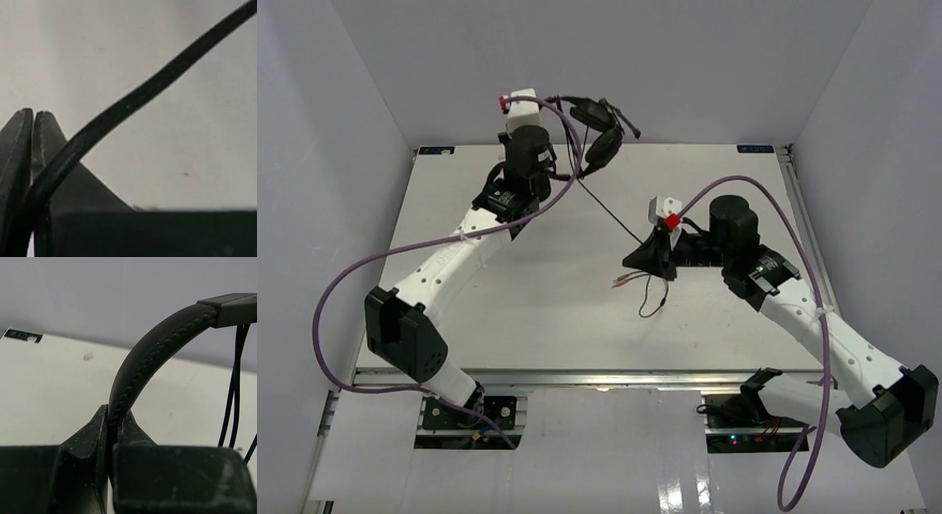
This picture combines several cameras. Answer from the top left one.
**Depth estimate for the spot at (168, 186), please. [cm] Answer in JSON.**
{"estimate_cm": 43.3}

**Estimate depth: the spot at (163, 195). [cm] Answer in JSON.**
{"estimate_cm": 43.0}

**If you stretched a string from the spot at (81, 72) straight to the spot at (157, 150), how long would it be in cm? Answer in JSON.**
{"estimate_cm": 9.5}

**distance from camera to the spot at (157, 150) in cm? Answer in JSON.**
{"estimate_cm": 44.1}

**The spot at (178, 34) — depth in cm? Answer in JSON.**
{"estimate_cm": 48.2}

**Give me the depth of the spot at (76, 121). [cm] Answer in JSON.**
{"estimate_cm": 43.7}

**what depth is the spot at (78, 89) at
[cm] Answer in JSON.**
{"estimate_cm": 44.7}

